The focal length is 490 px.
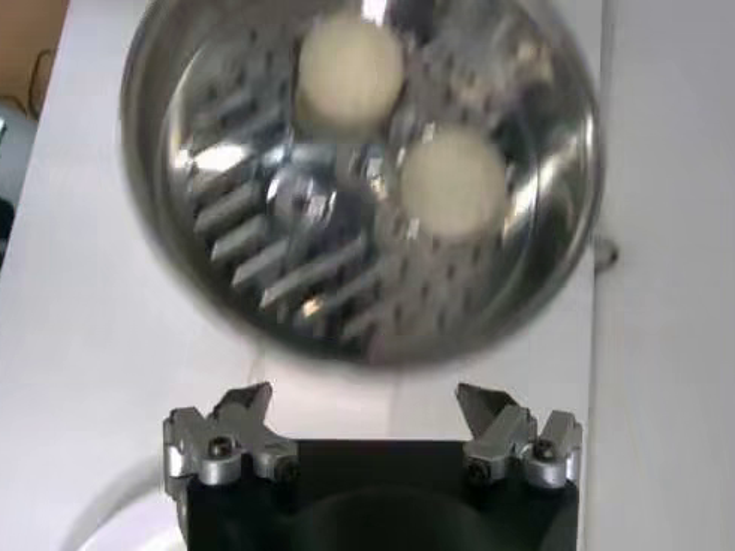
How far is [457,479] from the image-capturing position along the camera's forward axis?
14.9cm

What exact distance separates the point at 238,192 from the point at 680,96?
0.55 metres

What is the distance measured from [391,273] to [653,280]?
35.4cm

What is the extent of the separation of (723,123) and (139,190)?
651 mm

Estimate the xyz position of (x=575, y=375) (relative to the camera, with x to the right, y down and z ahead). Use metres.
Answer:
(0.220, 0.106, 0.529)

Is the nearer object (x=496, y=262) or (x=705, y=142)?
(x=496, y=262)

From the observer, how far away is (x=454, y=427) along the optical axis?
1.626 feet

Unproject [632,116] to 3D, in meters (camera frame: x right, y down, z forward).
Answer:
(0.305, -0.184, 0.578)

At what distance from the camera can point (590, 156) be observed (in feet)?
1.05

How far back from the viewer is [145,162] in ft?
0.96

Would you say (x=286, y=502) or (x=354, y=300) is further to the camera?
(x=354, y=300)

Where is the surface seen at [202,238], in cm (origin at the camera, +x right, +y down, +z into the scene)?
(-11.5, -2.6, 33.7)

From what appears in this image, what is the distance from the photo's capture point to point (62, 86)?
0.47 metres

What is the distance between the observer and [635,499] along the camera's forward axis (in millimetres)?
503

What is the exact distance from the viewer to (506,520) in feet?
0.43

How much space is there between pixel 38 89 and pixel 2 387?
1057mm

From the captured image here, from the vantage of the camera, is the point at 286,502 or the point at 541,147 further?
the point at 541,147

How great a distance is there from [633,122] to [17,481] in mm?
729

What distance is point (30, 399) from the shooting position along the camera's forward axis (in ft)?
1.39

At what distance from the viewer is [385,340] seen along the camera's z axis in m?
0.35

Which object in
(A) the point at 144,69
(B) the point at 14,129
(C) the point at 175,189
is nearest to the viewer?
(A) the point at 144,69

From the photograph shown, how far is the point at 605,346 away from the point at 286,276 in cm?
37.2

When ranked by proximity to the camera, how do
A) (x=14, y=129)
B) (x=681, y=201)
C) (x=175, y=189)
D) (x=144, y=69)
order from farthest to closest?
(x=14, y=129)
(x=681, y=201)
(x=175, y=189)
(x=144, y=69)
